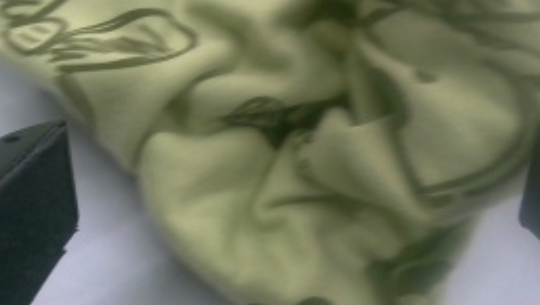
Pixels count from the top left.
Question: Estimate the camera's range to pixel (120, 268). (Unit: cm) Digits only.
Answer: 13.7

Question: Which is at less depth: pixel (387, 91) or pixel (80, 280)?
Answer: pixel (387, 91)

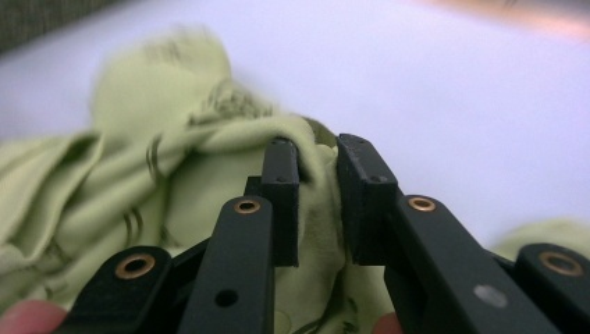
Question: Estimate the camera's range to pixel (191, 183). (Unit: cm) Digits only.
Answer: 13.4

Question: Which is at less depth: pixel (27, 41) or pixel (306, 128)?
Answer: pixel (306, 128)

